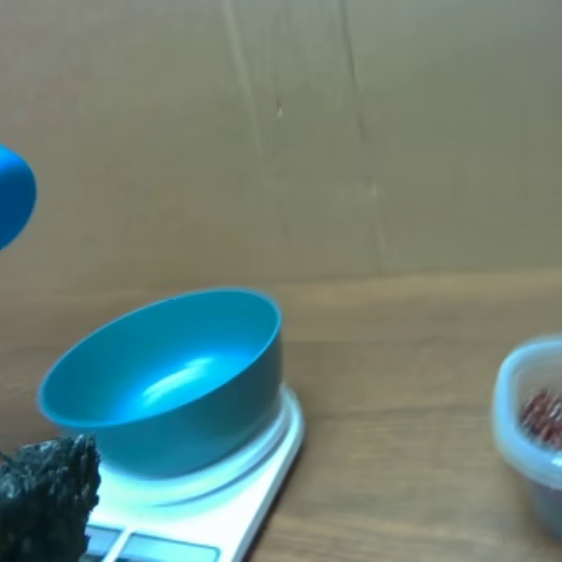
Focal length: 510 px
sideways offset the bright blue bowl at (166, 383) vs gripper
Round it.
15 centimeters to the left.
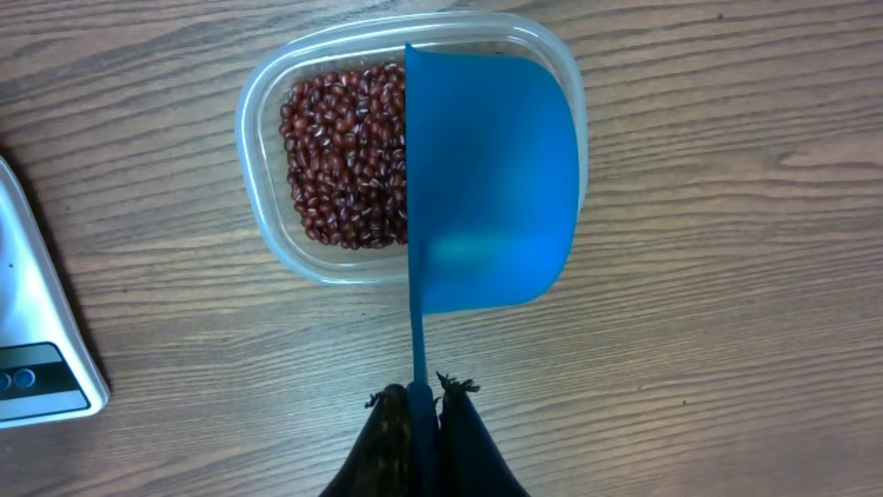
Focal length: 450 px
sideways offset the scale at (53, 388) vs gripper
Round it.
25 centimeters to the left.
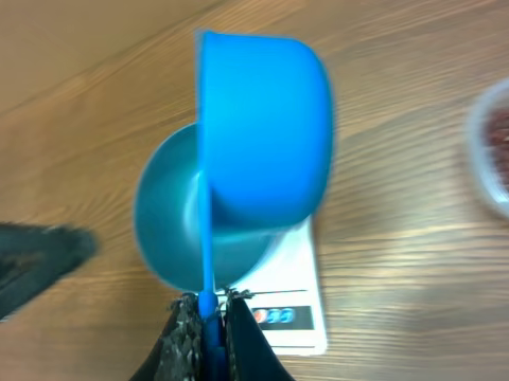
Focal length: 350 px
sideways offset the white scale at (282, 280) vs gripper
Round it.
6 centimeters to the right.
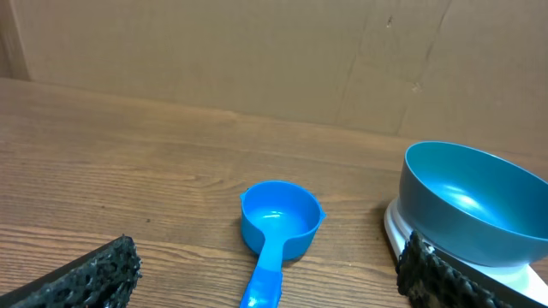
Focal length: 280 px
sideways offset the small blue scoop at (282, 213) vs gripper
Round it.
1 centimeter to the right.
